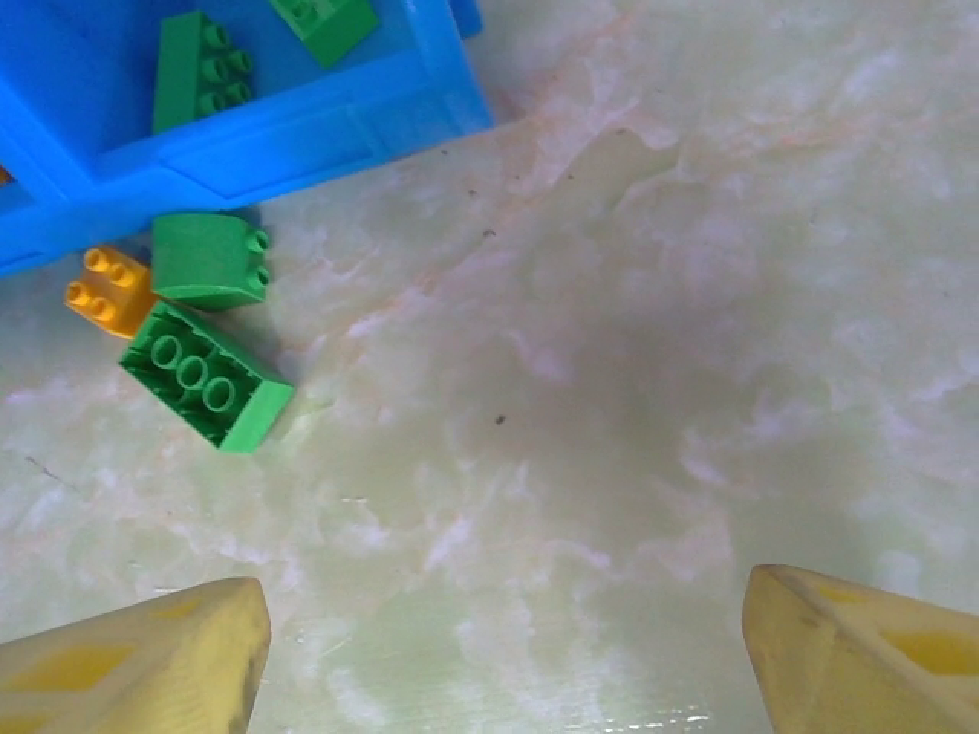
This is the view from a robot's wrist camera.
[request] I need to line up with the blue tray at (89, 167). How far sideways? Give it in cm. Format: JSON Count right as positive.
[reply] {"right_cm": -14.5}
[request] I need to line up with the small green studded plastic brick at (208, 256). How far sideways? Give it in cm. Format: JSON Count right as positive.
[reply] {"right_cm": -11.5}
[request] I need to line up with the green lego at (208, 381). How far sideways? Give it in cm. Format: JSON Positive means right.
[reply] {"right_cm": -11.1}
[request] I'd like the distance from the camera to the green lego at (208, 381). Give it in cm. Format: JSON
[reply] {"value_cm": 22.6}
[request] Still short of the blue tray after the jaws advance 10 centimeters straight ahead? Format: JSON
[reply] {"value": true}
